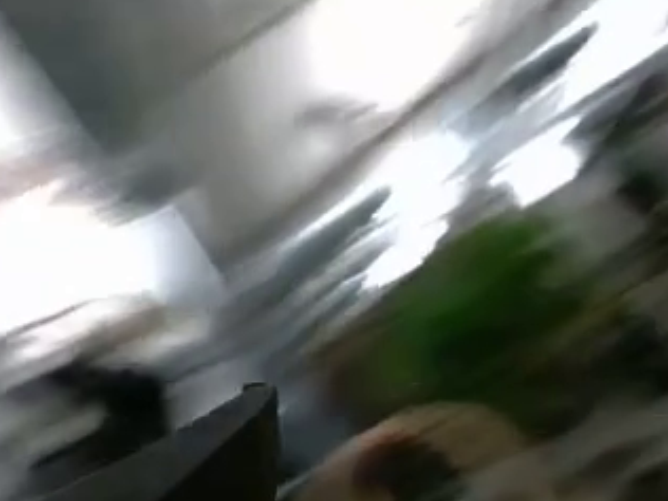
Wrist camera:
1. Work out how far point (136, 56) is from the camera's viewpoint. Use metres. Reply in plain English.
In camera coordinates, point (136, 56) has a depth of 3.18 m.
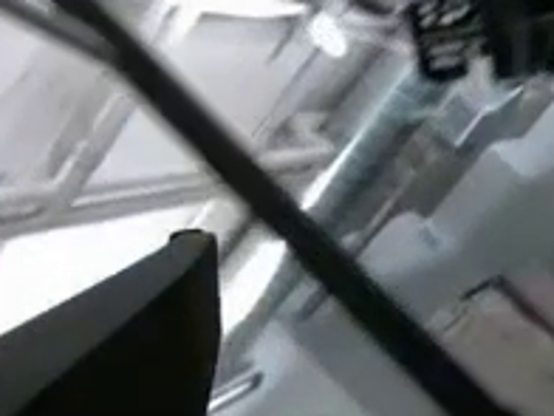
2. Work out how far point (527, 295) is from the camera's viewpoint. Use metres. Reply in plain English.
In camera coordinates, point (527, 295) has a depth of 5.36 m.
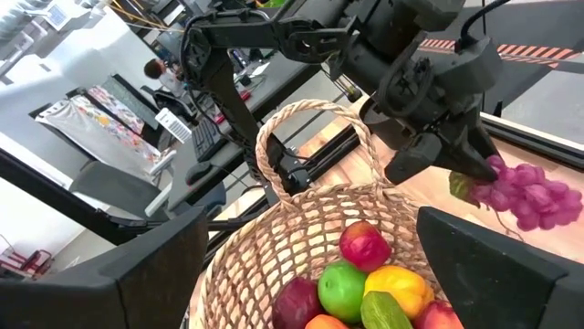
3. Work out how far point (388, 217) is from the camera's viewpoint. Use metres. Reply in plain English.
In camera coordinates, point (388, 217) has a depth of 0.37 m.
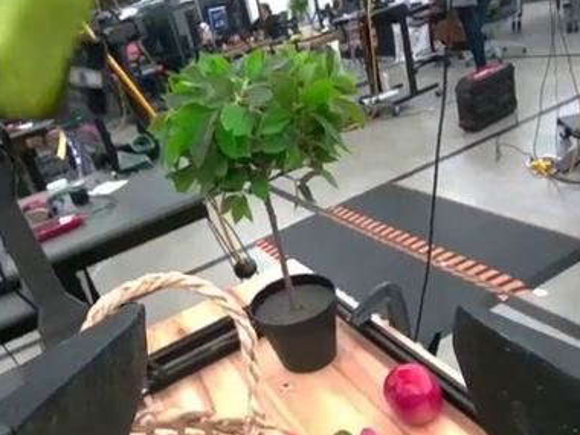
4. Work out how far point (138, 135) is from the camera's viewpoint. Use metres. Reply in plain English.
In camera coordinates, point (138, 135) has a depth of 1.41 m.
